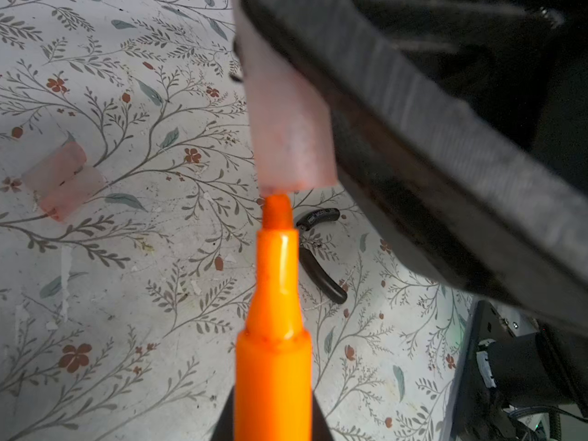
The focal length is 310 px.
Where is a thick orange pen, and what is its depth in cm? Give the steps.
Position in the image: (273, 332)
Edges: (236, 346), (311, 346)
Span in pixels = 311 - 236 = 75 px
True span ≈ 1.5 cm
Depth = focal length · true span / span in pixels = 310 · 1.5 / 75 = 6.2 cm
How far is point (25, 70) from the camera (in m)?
0.22
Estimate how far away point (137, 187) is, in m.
0.22
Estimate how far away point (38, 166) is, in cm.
18.7
